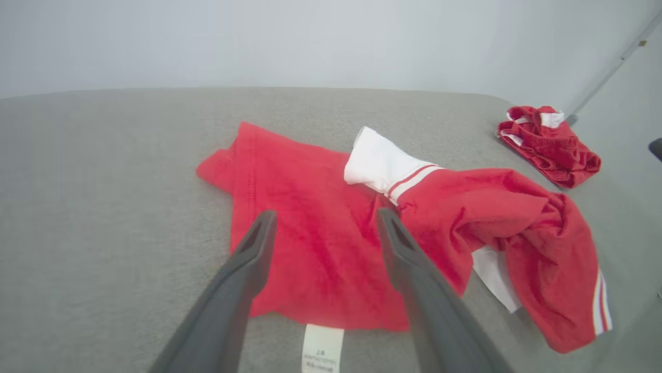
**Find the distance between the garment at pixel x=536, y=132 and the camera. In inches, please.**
Roughly 16.0 in.

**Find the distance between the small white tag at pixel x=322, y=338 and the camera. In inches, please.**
Roughly 6.9 in.

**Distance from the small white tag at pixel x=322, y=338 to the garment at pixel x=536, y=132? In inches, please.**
Best guess: 18.1 in.

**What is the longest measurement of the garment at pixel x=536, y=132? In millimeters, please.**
Estimated 165 mm.

